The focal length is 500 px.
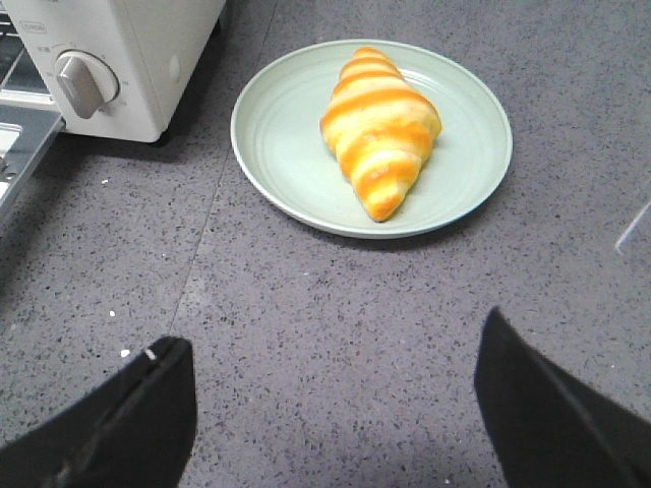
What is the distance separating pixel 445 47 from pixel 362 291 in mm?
264

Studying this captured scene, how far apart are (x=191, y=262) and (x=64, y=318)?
7.6 centimetres

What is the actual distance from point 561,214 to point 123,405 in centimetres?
32.0

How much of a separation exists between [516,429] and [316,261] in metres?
0.222

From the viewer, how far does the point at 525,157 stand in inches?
14.55

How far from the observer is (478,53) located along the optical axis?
44.4 centimetres

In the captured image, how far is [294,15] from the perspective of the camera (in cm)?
47.8

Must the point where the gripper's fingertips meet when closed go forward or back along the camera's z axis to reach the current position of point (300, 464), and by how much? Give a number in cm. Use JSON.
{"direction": "forward", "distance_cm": 12.7}

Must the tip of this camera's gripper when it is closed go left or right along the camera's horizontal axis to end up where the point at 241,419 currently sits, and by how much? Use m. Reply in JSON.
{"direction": "left", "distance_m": 0.045}

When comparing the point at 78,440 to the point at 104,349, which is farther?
the point at 104,349

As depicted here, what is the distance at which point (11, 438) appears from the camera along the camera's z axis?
249 mm

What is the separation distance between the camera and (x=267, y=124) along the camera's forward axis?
0.373 metres

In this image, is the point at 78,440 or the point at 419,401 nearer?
the point at 78,440

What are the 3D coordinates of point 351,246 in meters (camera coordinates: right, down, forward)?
(0.014, 0.008, 0.320)

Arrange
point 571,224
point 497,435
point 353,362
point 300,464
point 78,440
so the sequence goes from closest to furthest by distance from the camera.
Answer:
point 78,440 → point 497,435 → point 300,464 → point 353,362 → point 571,224

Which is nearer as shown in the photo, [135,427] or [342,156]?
[135,427]

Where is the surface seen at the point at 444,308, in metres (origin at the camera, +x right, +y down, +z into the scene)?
(0.068, 0.044, 0.294)

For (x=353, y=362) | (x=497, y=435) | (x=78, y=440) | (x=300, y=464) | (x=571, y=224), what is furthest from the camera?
(x=571, y=224)

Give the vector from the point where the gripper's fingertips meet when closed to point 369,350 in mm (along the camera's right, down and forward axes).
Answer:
(22, 33, 161)

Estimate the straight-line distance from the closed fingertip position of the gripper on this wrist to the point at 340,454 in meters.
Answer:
0.150

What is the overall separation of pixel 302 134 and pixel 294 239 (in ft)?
0.307

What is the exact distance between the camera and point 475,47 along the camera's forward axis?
450 mm

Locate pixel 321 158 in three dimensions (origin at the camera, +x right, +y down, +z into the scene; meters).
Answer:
(-0.005, -0.055, 0.360)

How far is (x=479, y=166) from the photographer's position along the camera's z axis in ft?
1.135

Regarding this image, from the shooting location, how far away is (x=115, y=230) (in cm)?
32.5

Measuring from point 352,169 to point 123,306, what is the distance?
0.164m

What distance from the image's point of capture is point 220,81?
41.7cm
